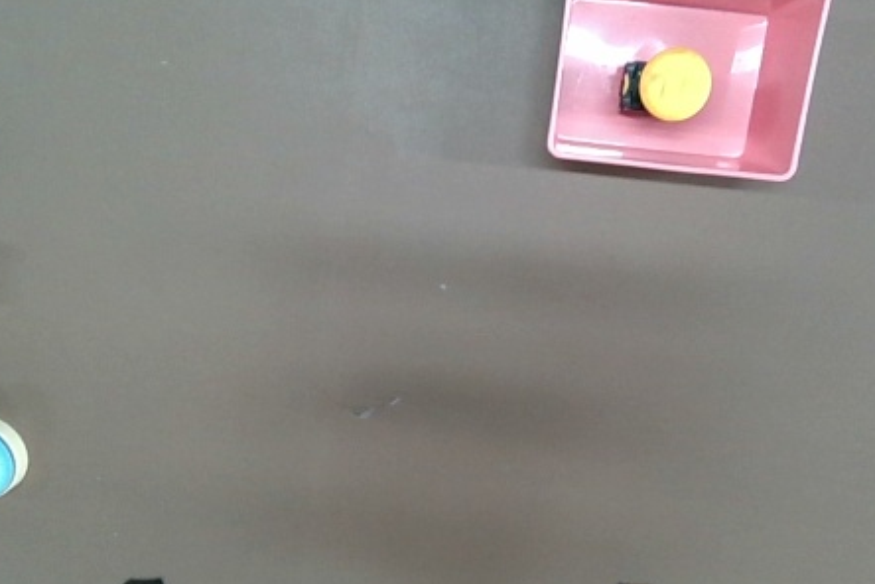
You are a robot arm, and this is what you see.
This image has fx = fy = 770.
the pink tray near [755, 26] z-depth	48 centimetres.
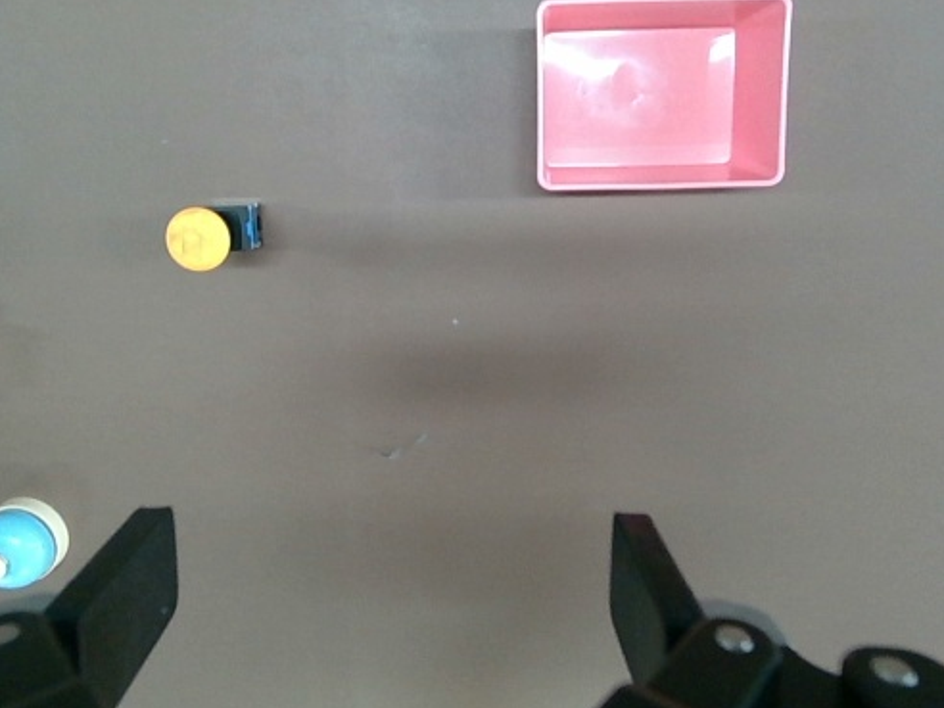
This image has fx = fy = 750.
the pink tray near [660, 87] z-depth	49 centimetres.
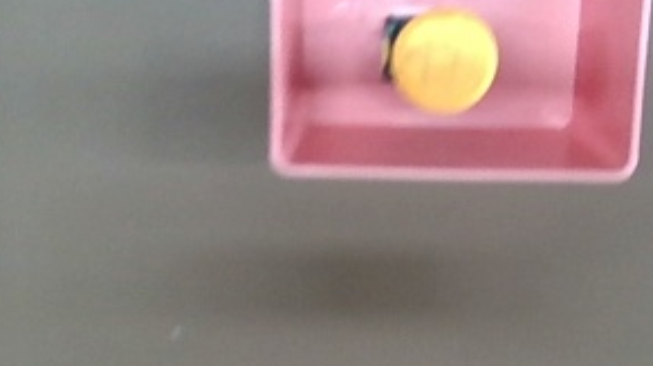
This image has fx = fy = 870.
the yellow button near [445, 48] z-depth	32 centimetres.
